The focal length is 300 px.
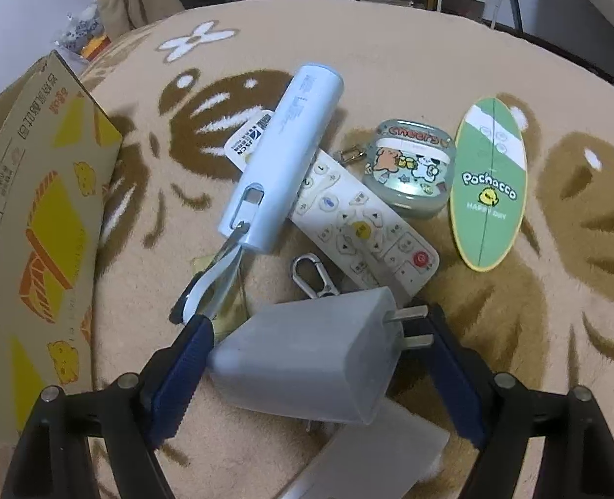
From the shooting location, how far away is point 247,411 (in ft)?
0.470

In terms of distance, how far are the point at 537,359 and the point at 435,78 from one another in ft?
0.736

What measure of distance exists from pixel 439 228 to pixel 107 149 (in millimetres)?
259

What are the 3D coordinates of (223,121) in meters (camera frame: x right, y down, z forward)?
(-0.065, -0.098, 0.212)

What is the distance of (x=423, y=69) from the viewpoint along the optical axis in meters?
0.214

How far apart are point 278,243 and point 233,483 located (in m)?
0.143

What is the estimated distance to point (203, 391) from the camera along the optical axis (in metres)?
0.149

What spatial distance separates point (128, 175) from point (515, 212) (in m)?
0.281

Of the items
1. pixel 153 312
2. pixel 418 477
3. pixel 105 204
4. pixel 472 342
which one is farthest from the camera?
pixel 105 204

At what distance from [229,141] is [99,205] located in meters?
0.119

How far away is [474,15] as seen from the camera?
72.1cm

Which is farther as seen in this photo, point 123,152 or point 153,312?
point 123,152

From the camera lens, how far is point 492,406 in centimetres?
6.3

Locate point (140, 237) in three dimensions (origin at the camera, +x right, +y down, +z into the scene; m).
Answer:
(-0.116, -0.007, 0.189)

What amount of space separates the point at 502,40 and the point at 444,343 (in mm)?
358

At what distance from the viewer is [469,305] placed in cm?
14.7

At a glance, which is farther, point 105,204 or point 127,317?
point 105,204

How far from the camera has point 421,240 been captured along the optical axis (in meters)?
0.152

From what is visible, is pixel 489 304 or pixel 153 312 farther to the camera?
pixel 153 312

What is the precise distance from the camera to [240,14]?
0.296 meters

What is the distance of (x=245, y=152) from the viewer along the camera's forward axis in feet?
0.591

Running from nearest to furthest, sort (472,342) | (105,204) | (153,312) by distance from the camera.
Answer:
(472,342)
(153,312)
(105,204)

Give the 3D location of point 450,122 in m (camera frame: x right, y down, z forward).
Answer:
(0.105, -0.093, 0.190)
